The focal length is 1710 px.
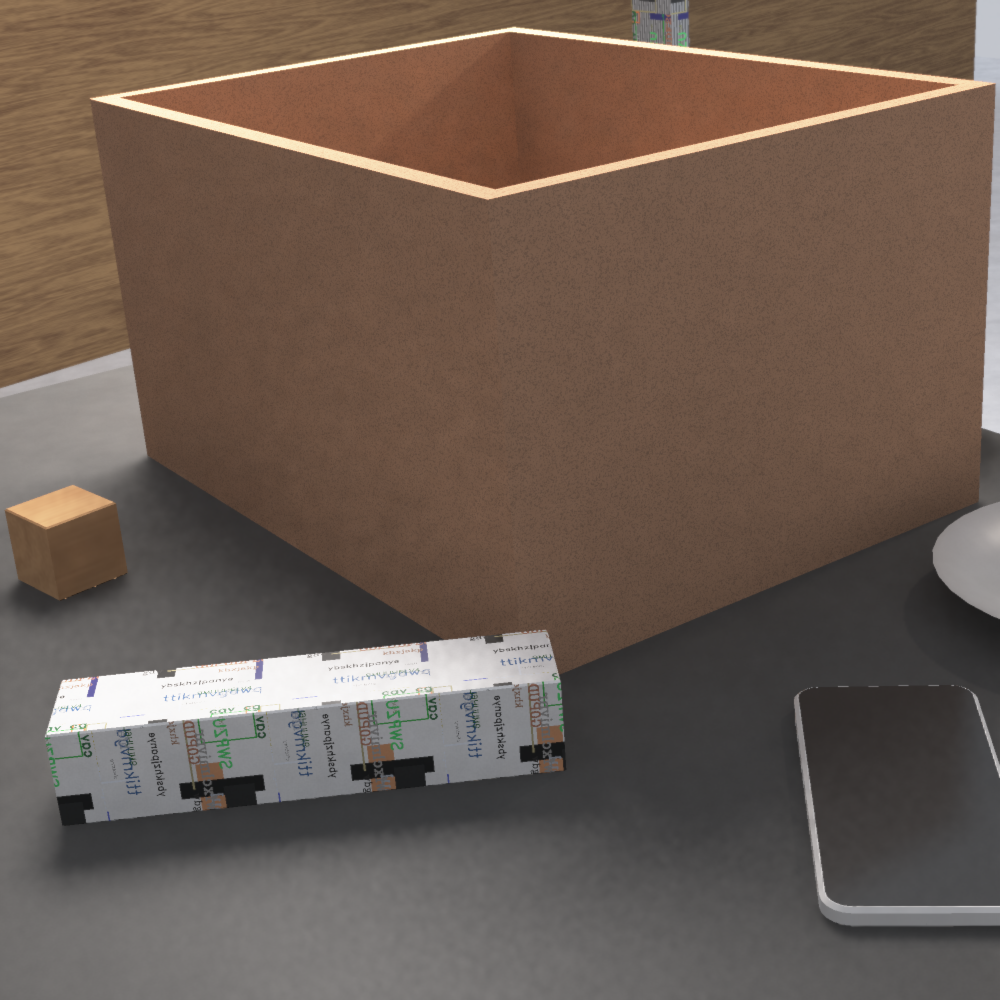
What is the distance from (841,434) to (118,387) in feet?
1.858

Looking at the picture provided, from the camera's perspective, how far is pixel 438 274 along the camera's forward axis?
722 millimetres

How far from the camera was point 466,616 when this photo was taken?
2.576 ft

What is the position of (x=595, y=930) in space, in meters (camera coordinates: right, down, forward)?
(0.033, 0.150, 0.598)

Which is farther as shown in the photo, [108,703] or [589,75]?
[589,75]

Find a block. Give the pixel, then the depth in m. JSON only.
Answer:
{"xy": [66, 541], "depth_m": 0.873}

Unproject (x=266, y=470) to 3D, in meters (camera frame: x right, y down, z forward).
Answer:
(-0.126, -0.016, 0.924)

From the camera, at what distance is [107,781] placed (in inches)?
26.66

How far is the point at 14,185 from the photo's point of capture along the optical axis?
11.032ft

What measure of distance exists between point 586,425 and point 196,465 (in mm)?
343

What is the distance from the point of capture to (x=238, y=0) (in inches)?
142.62

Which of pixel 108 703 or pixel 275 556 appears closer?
pixel 108 703

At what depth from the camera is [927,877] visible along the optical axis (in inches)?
23.60

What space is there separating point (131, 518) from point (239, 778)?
32.7 centimetres

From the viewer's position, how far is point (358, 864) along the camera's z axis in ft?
2.117

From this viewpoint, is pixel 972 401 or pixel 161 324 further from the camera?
pixel 161 324

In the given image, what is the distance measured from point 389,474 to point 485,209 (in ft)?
0.565

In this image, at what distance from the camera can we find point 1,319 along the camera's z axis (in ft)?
11.189
